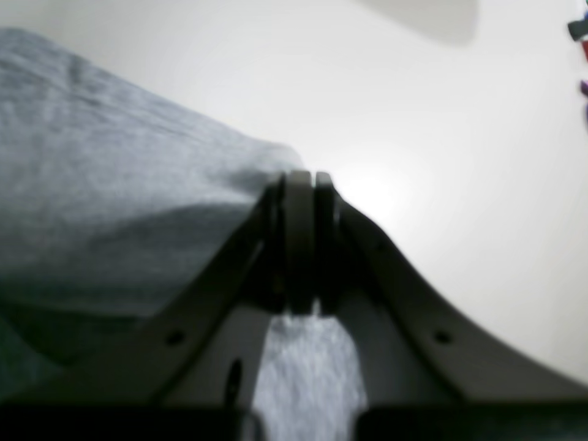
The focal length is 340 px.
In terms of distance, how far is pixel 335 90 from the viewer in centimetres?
25.5

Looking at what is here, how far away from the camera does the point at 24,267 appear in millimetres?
146

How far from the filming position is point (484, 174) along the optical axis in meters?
0.326

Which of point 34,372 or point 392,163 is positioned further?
point 392,163

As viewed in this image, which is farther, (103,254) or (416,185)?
(416,185)

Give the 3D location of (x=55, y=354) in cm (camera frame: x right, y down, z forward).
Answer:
(-9.8, 5.5, 14.3)

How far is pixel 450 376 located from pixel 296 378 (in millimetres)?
169

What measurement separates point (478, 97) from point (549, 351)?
27.1 cm

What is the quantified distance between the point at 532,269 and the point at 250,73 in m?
0.333

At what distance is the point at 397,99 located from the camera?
286 millimetres

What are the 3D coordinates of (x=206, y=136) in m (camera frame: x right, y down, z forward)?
(-0.050, -0.049, 0.196)

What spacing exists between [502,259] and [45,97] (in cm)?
36.9

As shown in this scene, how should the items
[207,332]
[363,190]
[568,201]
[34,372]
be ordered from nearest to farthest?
[207,332] → [34,372] → [363,190] → [568,201]

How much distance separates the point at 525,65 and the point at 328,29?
30.0cm

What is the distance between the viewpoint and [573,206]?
15.65 inches

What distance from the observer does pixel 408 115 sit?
290 mm

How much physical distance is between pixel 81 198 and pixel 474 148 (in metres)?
0.332

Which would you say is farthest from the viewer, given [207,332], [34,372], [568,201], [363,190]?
[568,201]

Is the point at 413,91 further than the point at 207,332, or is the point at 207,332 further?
the point at 413,91

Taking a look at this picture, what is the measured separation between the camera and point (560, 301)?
1.142 ft

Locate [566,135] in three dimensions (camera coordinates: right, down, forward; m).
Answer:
(0.356, -0.111, 0.418)

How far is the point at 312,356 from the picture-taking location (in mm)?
207

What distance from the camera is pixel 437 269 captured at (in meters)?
0.273
